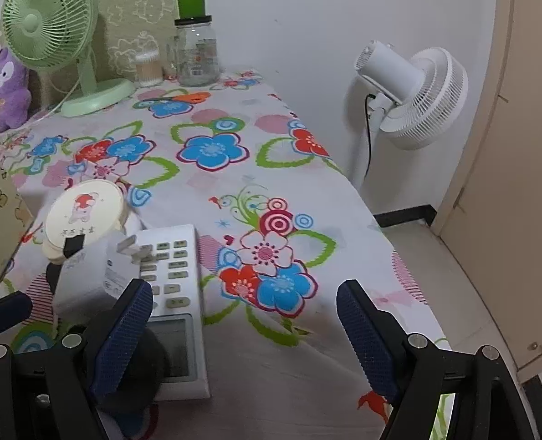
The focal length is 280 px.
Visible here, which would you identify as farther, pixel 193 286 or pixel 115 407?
pixel 193 286

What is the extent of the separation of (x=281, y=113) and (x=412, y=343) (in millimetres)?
367

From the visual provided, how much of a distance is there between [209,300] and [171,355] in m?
0.05

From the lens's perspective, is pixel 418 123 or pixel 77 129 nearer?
pixel 77 129

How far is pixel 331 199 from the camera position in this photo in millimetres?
246

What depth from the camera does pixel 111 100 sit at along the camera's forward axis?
0.43 meters

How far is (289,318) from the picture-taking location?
0.538 ft

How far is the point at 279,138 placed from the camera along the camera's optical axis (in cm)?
32.6

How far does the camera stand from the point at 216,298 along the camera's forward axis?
0.17m

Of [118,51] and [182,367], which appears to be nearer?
[182,367]

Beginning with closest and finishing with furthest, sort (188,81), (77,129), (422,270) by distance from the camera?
(77,129) < (188,81) < (422,270)

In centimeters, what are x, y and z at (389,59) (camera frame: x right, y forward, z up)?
(26.9, 50.3, 34.6)

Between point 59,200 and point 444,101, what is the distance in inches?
25.48

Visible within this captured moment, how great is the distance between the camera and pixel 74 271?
0.14m

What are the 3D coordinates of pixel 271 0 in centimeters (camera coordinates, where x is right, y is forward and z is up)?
(1.4, 50.4, 50.6)

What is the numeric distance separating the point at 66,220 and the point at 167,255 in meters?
0.09

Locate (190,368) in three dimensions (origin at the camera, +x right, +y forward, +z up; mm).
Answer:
(-38, 121, -75)

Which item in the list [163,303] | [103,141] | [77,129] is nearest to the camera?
[163,303]

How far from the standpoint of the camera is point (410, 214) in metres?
1.22

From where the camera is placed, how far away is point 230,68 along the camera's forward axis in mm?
586

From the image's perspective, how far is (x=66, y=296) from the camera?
129 millimetres

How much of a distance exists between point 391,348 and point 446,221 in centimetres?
132.1

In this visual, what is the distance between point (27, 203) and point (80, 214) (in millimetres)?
141
